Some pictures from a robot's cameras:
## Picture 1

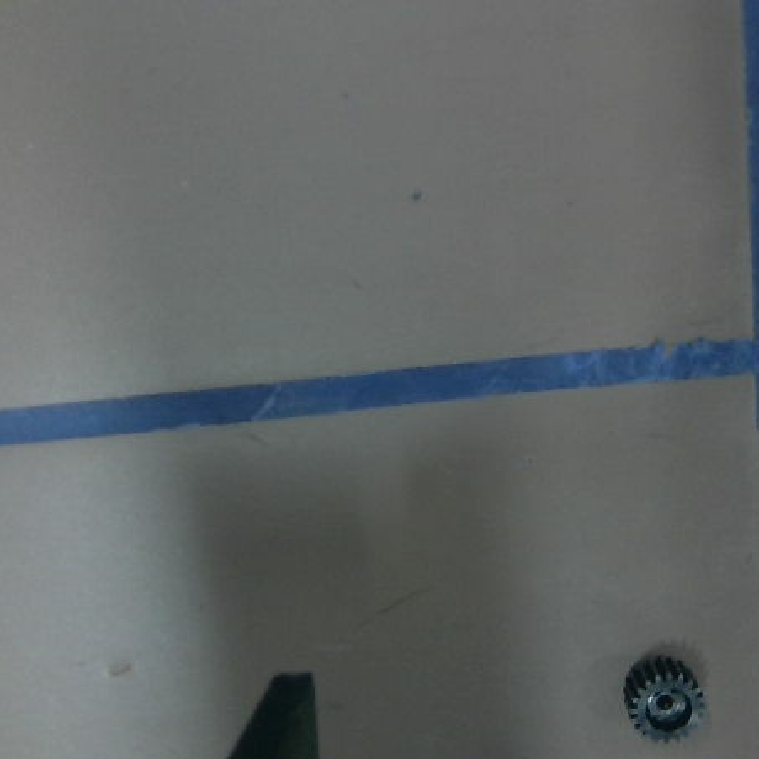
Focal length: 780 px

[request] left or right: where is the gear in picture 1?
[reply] Right.
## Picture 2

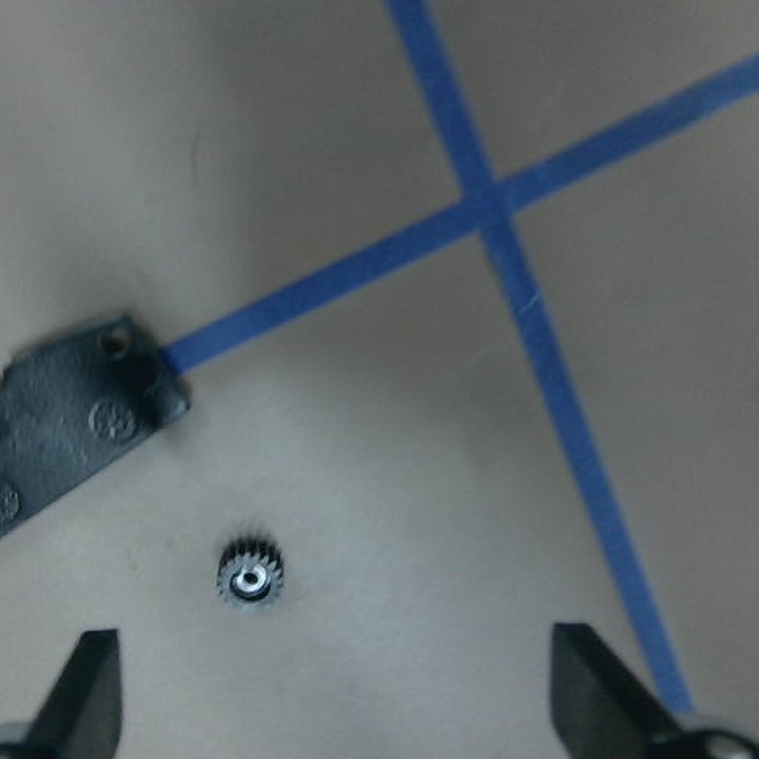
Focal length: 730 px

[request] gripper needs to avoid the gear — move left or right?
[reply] Right.
